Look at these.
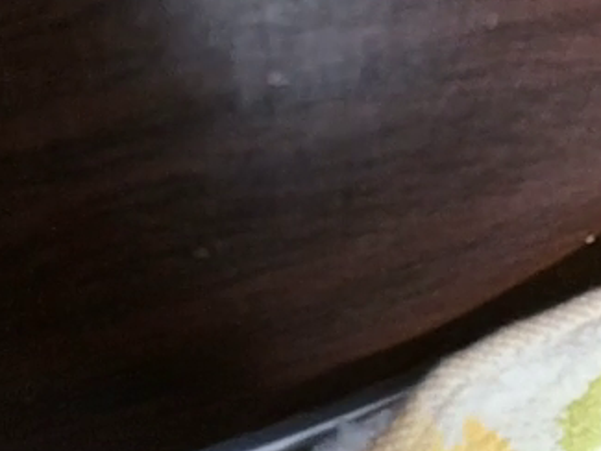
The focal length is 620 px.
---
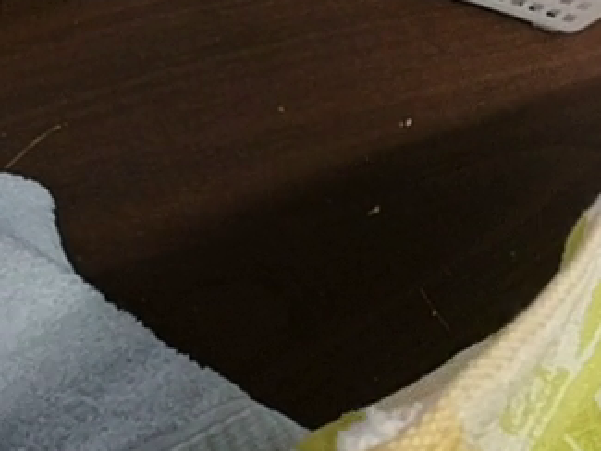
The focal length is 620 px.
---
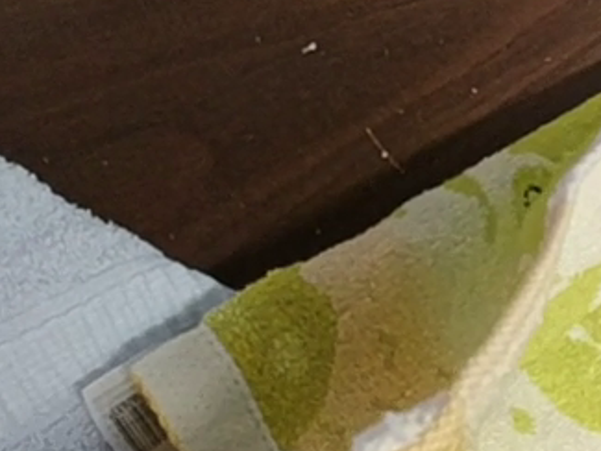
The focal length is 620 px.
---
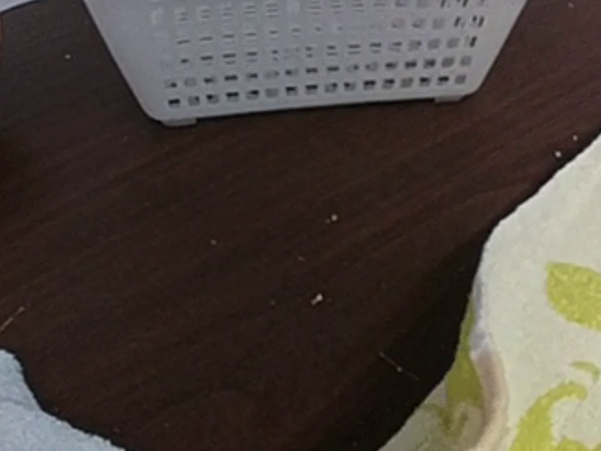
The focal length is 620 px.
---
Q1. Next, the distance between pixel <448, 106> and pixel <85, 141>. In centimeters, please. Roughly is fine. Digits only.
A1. 21

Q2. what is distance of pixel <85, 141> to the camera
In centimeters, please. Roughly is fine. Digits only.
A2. 33

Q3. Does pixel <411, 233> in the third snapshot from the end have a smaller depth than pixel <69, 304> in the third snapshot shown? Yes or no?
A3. no

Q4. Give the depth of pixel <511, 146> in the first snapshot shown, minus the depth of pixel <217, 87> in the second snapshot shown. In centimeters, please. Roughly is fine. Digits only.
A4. -18

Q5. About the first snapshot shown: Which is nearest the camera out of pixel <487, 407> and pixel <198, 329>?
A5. pixel <198, 329>

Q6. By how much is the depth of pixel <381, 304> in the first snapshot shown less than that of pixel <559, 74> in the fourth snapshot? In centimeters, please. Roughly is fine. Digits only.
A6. 30

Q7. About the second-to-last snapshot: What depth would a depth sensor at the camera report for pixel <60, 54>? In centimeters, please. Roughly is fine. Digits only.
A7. 18

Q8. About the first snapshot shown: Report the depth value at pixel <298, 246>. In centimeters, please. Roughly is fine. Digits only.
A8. 6

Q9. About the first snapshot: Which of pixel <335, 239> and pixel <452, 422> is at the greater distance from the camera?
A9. pixel <452, 422>

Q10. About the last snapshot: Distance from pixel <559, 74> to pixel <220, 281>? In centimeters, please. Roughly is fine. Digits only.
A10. 26

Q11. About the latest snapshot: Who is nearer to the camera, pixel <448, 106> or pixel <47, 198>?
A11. pixel <47, 198>

